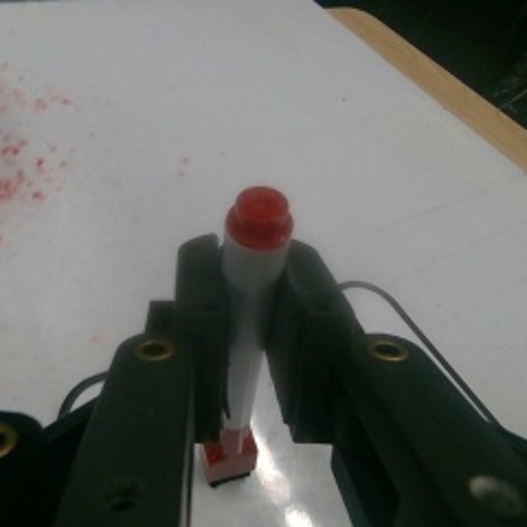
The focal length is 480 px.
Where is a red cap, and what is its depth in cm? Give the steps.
Pixel: (260, 220)
Edge pixels: (227, 218), (290, 218)
Size in the image = 290 - 227 = 63 px
Physical size ≈ 1.1 cm
Depth = focal length × physical size / size in the image = 480 × 1.1 / 63 = 8.4 cm
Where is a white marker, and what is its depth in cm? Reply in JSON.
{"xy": [244, 330], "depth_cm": 9.8}
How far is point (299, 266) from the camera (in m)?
0.091
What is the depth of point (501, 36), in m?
1.290
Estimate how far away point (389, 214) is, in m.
0.272
